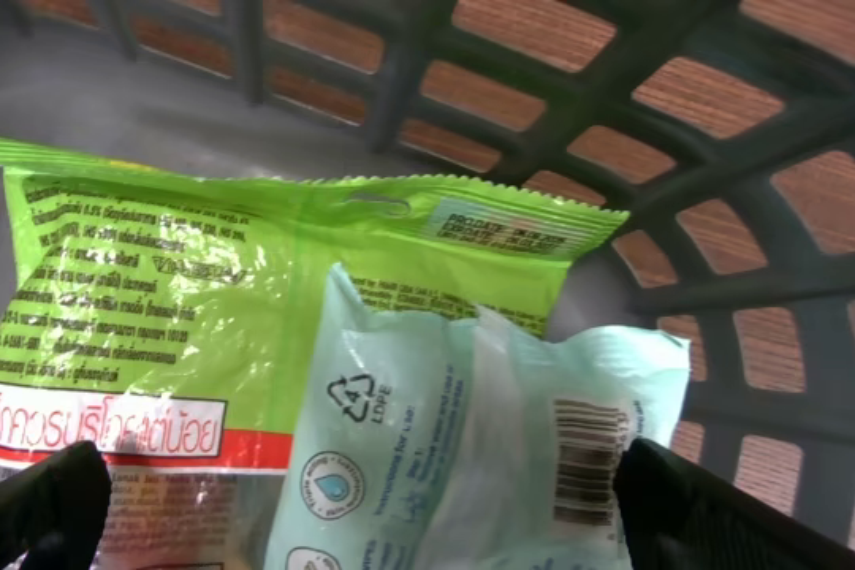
the green packet at pixel (154, 339) relative offset (hand frame) ... 4.0 centimeters left, 1.9 centimeters up, 1.5 centimeters forward
